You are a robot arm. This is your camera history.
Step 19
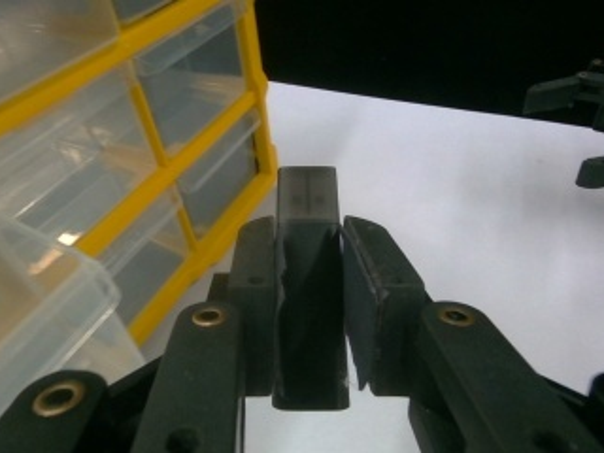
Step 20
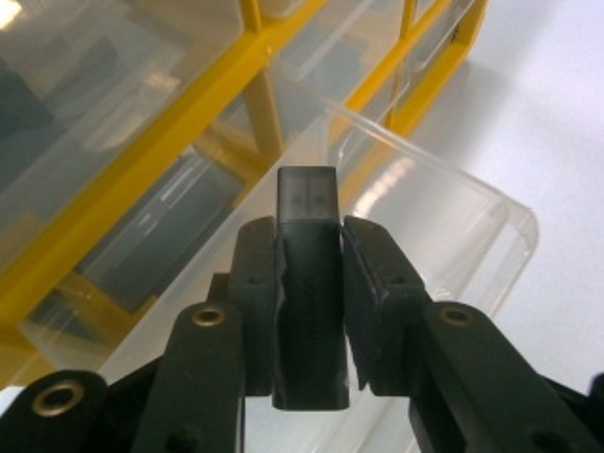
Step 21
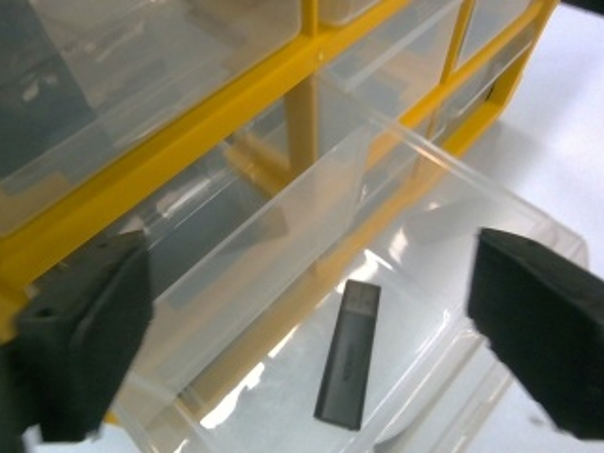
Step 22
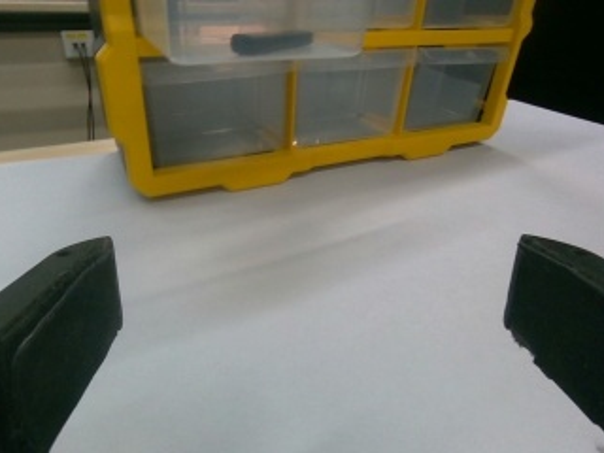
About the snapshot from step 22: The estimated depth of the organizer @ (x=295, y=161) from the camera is 35.4 cm.
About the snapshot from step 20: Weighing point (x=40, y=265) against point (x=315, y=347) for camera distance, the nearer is point (x=315, y=347).
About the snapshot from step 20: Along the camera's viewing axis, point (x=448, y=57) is 37.2 cm out.
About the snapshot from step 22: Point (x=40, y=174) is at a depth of 33.5 cm.
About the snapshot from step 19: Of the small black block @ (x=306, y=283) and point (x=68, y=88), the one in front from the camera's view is the small black block @ (x=306, y=283).
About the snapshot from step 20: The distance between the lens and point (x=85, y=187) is 11.1 cm.
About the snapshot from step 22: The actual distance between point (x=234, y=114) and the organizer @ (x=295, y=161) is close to 6.7 cm.
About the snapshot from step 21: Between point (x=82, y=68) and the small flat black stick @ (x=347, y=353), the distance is 13.5 cm.
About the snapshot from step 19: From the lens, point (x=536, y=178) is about 44.7 cm away.
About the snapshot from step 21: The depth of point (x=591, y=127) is 40.2 cm.
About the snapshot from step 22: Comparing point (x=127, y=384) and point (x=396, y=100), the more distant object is point (x=396, y=100).
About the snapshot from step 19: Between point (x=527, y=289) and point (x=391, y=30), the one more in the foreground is point (x=527, y=289).
